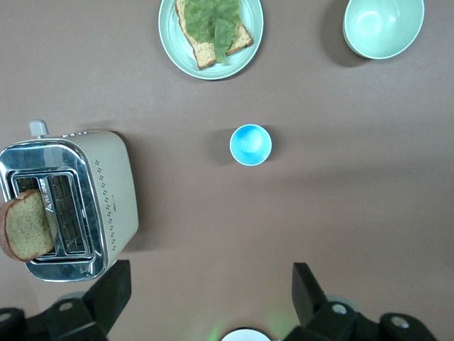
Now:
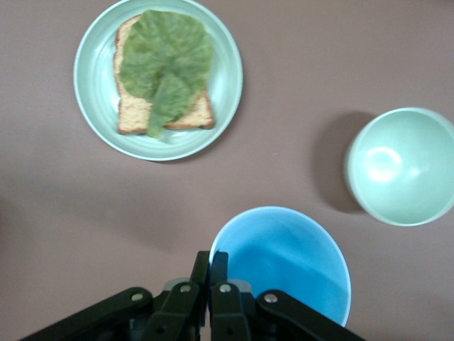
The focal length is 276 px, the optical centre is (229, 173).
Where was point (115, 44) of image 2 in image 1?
[177, 14]
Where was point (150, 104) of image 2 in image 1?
[211, 44]
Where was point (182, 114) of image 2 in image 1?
[232, 41]
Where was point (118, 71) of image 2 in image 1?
[185, 31]
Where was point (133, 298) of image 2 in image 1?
on the gripper
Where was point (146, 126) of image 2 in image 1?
[214, 58]
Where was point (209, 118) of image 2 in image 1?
[249, 38]
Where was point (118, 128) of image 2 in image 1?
[198, 66]
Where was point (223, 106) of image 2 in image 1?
[254, 27]
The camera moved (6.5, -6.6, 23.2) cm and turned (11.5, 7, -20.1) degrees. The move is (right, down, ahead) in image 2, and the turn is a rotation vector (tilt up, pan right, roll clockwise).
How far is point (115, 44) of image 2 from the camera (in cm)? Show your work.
In image 1: (177, 14)
Lens distortion: small
With the camera's turn undone = (177, 14) rotated by (-11.5, -7, 20.1) degrees = (193, 65)
Parallax in x = 193 - 115 = 78 px
Pixels from centre = 193 - 229 = -36 px
Depth = (focal length × move right - pixels from centre × move ahead) / parallax = (276 × 6.5 - (-36) × 23.2) / 78 = (1794 - (-835.2)) / 78 = 2629.2 / 78 = 33.7 cm
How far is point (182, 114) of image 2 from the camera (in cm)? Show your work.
In image 1: (232, 41)
Lens distortion: small
With the camera's turn undone = (232, 41) rotated by (-11.5, -7, 20.1) degrees = (233, 106)
Parallax in x = 233 - 182 = 51 px
Pixels from centre = 233 - 229 = 4 px
Depth = (focal length × move right - pixels from centre × move ahead) / parallax = (276 × 6.5 - 4 × 23.2) / 51 = (1794 - 92.8) / 51 = 1701.2 / 51 = 33.4 cm
